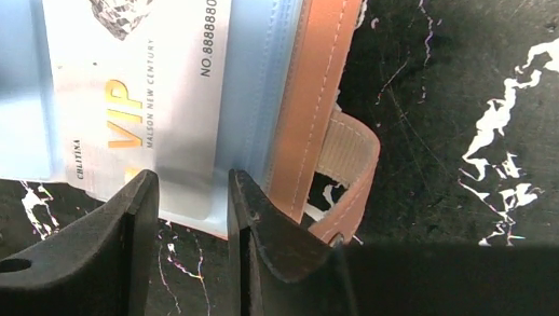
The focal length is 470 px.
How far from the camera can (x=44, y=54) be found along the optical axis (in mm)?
131

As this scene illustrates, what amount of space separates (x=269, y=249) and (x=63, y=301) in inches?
1.42

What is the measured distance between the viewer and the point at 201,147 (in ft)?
0.47

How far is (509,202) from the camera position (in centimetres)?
13.4

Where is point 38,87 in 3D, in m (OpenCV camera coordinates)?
(-0.076, -0.022, 0.138)

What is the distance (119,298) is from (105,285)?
0.049ft

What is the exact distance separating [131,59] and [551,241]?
0.12m

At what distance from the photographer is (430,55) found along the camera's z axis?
119 millimetres

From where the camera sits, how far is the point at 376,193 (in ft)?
0.48

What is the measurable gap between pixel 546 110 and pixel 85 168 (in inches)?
5.35

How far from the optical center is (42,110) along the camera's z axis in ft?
0.47

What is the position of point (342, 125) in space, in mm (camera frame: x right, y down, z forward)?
(17, -9, 133)

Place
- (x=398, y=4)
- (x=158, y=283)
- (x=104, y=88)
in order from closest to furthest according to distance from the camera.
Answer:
(x=398, y=4) → (x=104, y=88) → (x=158, y=283)

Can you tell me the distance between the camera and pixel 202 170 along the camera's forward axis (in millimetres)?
149

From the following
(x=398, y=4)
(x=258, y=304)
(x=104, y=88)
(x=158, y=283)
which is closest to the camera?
(x=258, y=304)

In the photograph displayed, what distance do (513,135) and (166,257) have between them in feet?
0.44

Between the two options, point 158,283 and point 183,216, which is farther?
point 158,283

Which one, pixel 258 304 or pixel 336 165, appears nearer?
pixel 258 304

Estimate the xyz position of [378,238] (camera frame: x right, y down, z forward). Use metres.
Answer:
(0.030, 0.025, 0.154)

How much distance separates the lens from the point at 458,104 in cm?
12.3

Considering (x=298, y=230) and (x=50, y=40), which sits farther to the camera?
(x=50, y=40)

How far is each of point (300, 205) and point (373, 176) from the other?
0.02 meters

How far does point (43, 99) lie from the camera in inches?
5.53
